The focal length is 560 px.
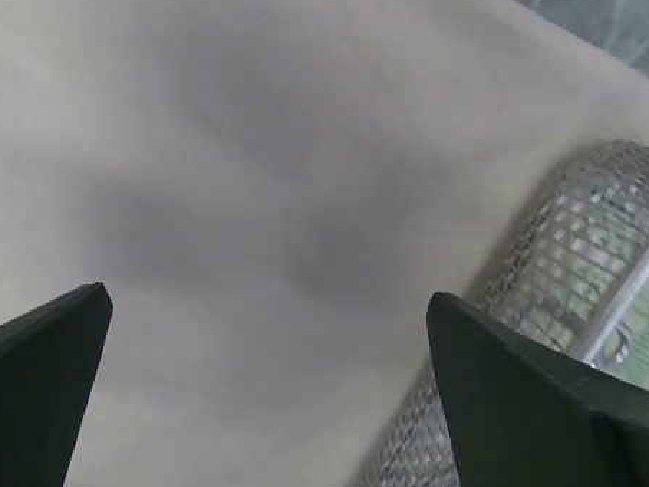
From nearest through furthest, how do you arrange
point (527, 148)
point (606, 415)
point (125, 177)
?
point (606, 415), point (125, 177), point (527, 148)

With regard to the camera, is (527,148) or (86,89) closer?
(86,89)

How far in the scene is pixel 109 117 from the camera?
0.175 m

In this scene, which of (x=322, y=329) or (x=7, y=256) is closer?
(x=7, y=256)

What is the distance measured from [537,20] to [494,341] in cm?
13.6

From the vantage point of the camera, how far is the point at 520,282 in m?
0.210

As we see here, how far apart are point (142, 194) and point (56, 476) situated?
9.6 centimetres

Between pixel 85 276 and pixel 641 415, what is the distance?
17.2 cm

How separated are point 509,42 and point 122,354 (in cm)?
17.9

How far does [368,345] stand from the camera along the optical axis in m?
0.231

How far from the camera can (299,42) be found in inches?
7.10

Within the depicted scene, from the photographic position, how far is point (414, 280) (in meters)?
0.224

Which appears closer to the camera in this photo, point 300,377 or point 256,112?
point 256,112

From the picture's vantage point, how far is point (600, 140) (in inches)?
8.68

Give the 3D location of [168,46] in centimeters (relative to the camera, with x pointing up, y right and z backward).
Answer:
(6.1, -4.9, -17.1)

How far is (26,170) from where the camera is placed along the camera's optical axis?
0.574 ft

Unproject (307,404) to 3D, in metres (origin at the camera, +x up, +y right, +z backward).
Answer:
(-0.067, -0.007, -0.235)

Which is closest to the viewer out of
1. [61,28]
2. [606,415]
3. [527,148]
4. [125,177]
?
[606,415]

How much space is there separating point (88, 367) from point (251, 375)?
0.318ft

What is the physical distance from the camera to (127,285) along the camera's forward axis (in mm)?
197

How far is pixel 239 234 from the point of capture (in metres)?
0.200

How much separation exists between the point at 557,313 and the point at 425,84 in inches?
3.47

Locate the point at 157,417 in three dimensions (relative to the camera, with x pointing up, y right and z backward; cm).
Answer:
(-6.9, -6.7, -22.1)
